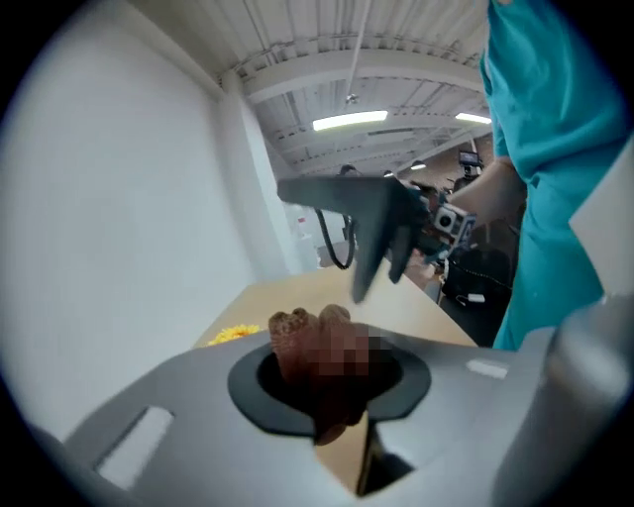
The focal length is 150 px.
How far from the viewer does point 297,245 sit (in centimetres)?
194.9

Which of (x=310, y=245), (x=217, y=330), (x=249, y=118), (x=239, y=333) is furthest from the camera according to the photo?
(x=310, y=245)

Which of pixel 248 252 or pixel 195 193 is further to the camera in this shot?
pixel 248 252

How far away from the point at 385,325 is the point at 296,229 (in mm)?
1737

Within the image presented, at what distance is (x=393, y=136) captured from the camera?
3.111 metres

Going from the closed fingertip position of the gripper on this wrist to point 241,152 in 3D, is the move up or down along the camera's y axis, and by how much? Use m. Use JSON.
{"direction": "up", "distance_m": 0.889}

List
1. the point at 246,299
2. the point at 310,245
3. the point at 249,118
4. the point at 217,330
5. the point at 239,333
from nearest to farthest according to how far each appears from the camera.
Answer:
the point at 239,333 → the point at 217,330 → the point at 246,299 → the point at 249,118 → the point at 310,245

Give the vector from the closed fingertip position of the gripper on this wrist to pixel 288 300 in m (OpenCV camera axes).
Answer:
(-0.160, 0.202, 0.601)

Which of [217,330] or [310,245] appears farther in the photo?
[310,245]

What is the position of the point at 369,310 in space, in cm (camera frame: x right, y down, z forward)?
(18.0, 21.9, 49.5)

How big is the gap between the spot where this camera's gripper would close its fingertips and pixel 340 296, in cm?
55.2

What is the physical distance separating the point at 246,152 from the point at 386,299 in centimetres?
145.2

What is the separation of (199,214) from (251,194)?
51.8 cm

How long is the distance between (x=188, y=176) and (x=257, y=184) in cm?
55.3

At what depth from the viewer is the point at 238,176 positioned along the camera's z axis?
112.2cm

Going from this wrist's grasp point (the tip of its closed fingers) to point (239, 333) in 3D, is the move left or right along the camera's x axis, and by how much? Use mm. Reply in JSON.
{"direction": "left", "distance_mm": 202}

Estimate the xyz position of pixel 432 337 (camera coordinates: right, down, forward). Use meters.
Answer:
(0.296, 0.232, 0.303)

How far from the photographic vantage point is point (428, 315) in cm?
37.5

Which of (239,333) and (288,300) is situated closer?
(239,333)

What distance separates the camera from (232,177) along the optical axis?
112.2 centimetres

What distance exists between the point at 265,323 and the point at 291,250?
110.3cm

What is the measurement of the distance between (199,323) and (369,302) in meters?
0.781

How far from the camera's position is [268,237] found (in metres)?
1.259

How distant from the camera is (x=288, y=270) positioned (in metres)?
1.352

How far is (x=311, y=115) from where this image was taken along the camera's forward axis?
2.164 m

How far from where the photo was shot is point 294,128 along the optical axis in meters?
2.449

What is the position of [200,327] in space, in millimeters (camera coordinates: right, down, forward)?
(-571, 377, 559)
